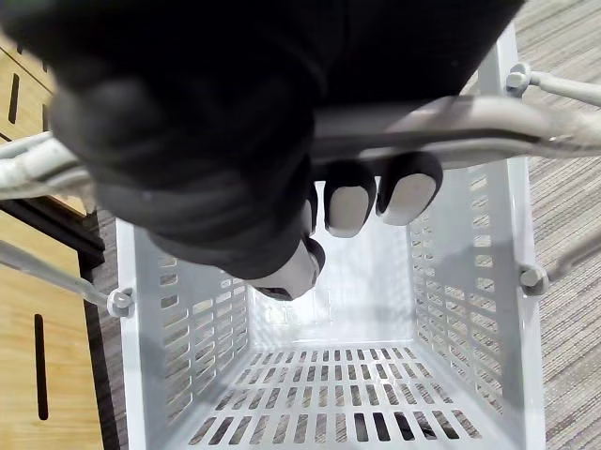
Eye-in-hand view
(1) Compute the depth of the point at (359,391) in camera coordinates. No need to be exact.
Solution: 254 mm
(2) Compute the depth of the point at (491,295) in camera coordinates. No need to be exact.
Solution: 200 mm
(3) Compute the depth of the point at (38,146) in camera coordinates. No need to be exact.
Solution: 72 mm
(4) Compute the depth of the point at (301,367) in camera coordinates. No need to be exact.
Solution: 313 mm
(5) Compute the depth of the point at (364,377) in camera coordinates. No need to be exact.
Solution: 283 mm
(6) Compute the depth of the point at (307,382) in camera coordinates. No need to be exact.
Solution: 277 mm
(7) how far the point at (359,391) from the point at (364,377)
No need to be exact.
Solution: 31 mm
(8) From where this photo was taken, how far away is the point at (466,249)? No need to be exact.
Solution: 234 mm
